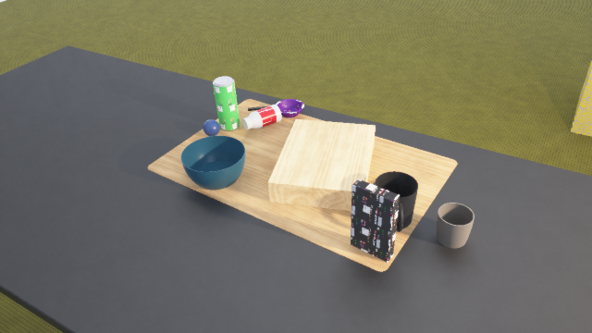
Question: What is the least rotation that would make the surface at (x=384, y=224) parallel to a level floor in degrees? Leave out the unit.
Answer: 90

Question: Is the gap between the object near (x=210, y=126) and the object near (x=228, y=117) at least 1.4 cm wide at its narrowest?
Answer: nope

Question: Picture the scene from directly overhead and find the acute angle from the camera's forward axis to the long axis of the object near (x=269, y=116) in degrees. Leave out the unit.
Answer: 59

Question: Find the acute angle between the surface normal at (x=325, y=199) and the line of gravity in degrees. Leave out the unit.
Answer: 90

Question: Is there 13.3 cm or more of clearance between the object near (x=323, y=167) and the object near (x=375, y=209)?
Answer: nope

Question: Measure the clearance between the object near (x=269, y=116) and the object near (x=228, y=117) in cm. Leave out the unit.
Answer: 1.3

